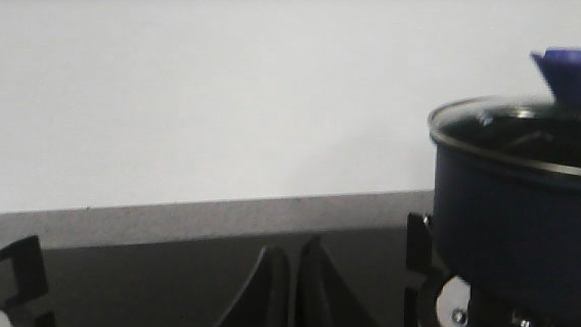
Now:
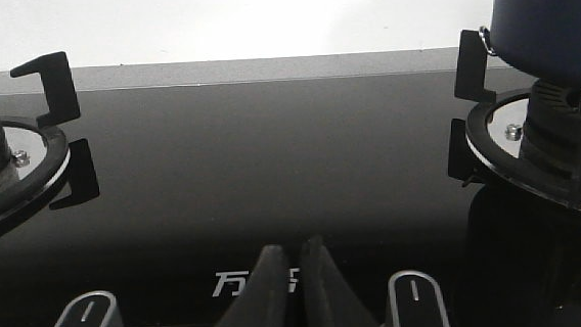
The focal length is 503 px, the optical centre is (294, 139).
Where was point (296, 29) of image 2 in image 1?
[259, 174]
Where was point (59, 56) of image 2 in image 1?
[31, 241]
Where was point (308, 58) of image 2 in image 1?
[271, 202]
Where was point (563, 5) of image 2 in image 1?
[490, 239]
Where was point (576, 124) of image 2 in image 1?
out of view
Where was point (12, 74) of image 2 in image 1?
out of view
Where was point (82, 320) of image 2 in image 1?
out of view
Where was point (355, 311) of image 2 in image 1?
on the gripper
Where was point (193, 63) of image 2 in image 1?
[160, 207]
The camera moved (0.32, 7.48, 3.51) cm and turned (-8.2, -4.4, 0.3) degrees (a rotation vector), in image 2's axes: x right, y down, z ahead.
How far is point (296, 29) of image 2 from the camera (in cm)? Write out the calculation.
In image 1: (259, 174)
Lens distortion: small
Corrected for the turn = (259, 174) rotated by (8.2, 4.4, -0.3) degrees = (298, 102)
Parallax in y = 102 - 29 = 73 px
Pixels from centre = 102 - 139 = -37 px
Depth = (focal length × move down - pixels from centre × move ahead) / parallax = (503 × 7.48 - (-37) × 3.51) / 73 = (3762.44 - (-129.87)) / 73 = 3892.31 / 73 = 53.3 cm
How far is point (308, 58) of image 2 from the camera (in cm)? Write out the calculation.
In image 1: (271, 202)
Lens distortion: small
Corrected for the turn = (271, 202) rotated by (8.2, 4.4, -0.3) degrees = (310, 130)
Parallax in y = 130 - 58 = 72 px
Pixels from centre = 130 - 139 = -9 px
Depth = (focal length × move down - pixels from centre × move ahead) / parallax = (503 × 7.48 - (-9) × 3.51) / 72 = (3762.44 - (-31.59)) / 72 = 3794.03 / 72 = 52.7 cm
